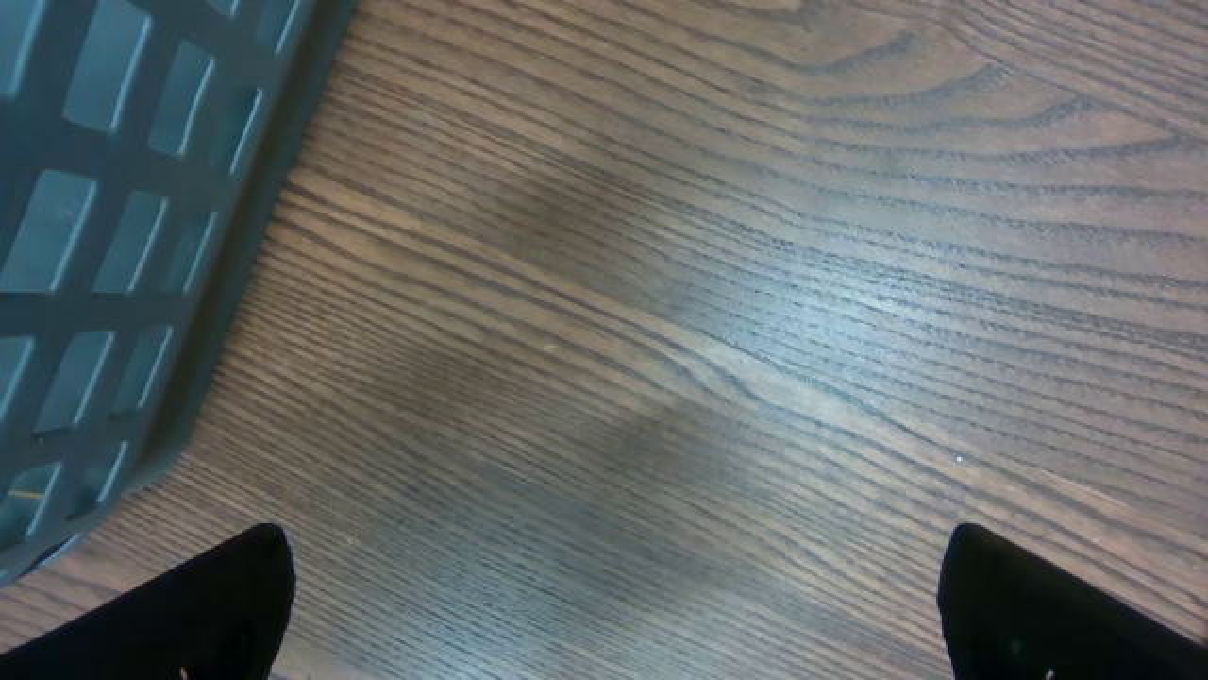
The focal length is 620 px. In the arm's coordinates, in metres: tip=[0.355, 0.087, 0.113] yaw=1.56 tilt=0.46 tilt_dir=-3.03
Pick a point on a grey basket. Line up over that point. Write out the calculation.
Grey basket: at (161, 87)
Where the gripper would land: (624, 438)
Gap right in the image ≈ -0.104 m
Gap up in the image ≈ 0.090 m
Image right, in the arm's axes = (cos(yaw), sin(yaw)) = (cos(1.56), sin(1.56)) = (0.011, 1.000)
Image up, in the arm's axes = (-sin(yaw), cos(yaw)) = (-1.000, 0.011)
Move = gap right × image right + gap up × image up = -0.104 × (0.011, 1.000) + 0.090 × (-1.000, 0.011) = (-0.091, -0.103) m
Target = tip + move = (0.355, 0.087) + (-0.091, -0.103) = (0.264, -0.016) m
Distance to move = √((-0.091)² + (-0.103)²) = 0.137 m
Lined up already (within 0.02 m)? 0.137 ≥ 0.02, so no
